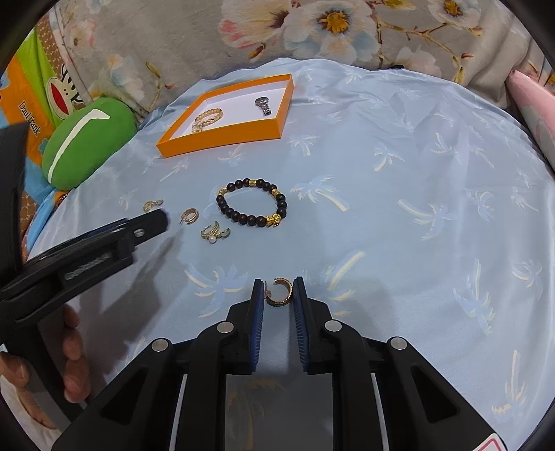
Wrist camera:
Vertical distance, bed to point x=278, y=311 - 0.0in
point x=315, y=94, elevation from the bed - 0.7in
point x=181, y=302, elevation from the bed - 0.0in
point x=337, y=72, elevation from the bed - 2.0in
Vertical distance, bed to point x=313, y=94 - 0.7in
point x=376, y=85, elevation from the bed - 1.2in
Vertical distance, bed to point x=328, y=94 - 0.7in
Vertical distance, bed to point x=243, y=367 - 2.0in
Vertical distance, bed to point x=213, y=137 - 0.6in
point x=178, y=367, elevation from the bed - 2.2in
